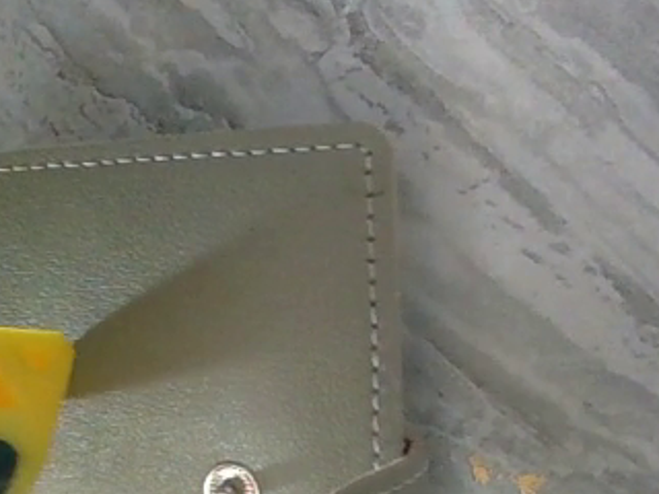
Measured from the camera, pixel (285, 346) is 0.11 metres away.
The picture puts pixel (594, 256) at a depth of 0.12 metres.
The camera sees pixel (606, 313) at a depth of 0.12 metres.
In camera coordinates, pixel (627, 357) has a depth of 0.12 metres.
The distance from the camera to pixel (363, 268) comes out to 0.11 metres.
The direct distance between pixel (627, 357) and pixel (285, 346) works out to 0.05 metres.
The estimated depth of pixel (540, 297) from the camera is 0.12 metres.
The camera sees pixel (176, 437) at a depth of 0.12 metres.
